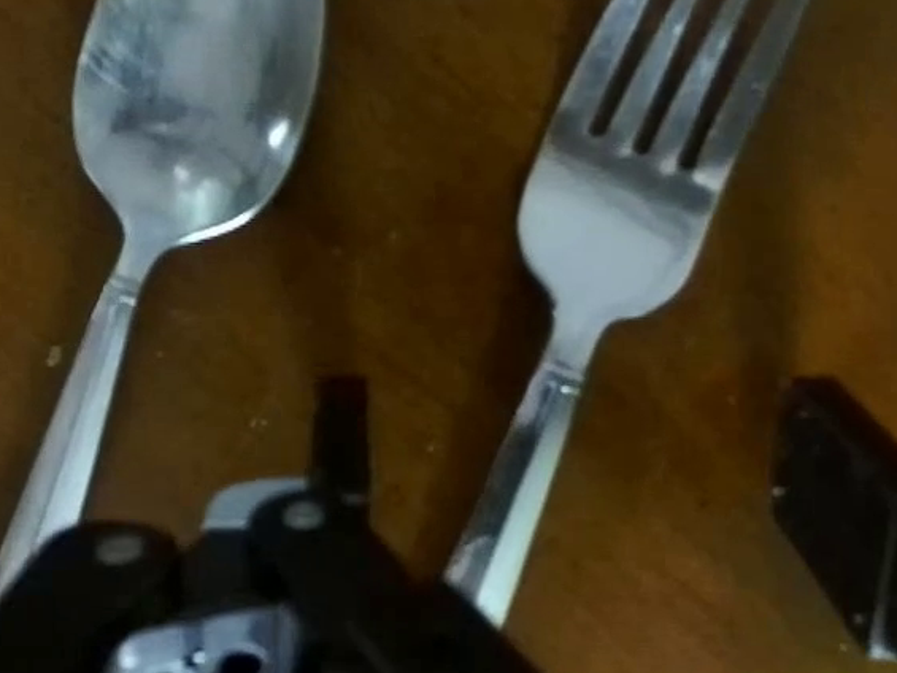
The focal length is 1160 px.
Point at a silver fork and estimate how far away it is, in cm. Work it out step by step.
Position in the image: (610, 223)
Edge pixels: (522, 195), (691, 269)
Span in pixels = √((691 - 522)² + (269 - 195)²) = 184 px
Physical span ≈ 2.7 cm
Distance from the camera = focal length · physical span / span in pixels = 1160 · 2.7 / 184 = 17.0 cm
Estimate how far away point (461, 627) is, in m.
0.096
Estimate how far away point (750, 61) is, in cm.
17.2
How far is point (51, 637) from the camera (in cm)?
10.2
